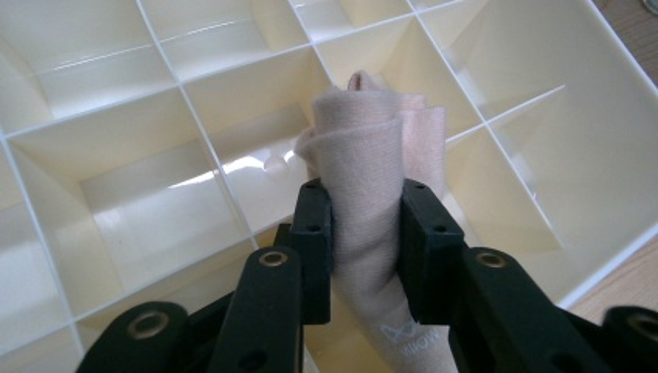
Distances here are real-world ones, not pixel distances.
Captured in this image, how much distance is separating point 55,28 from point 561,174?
263 millimetres

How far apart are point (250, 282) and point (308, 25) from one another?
180 millimetres

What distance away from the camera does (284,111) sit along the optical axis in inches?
7.19

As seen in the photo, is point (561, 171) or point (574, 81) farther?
point (561, 171)

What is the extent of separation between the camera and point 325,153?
0.290ft

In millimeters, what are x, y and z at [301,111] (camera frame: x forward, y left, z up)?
(185, 15, 42)

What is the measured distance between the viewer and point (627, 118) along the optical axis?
6.01 inches

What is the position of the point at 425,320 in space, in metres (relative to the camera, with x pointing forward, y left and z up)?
(0.079, -0.023, -0.031)

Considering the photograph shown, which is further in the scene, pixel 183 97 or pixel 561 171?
pixel 561 171

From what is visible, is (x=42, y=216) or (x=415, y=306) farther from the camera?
(x=42, y=216)

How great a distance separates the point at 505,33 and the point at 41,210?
8.89 inches

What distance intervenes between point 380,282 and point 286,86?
109 millimetres

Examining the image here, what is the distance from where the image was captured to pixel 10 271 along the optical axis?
0.137m

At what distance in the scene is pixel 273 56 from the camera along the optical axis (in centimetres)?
13.8

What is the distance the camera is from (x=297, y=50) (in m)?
0.141

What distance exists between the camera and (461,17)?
189 mm

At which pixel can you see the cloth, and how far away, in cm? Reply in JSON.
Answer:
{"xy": [373, 193], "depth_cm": 8.7}

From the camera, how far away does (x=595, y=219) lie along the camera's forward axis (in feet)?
0.511
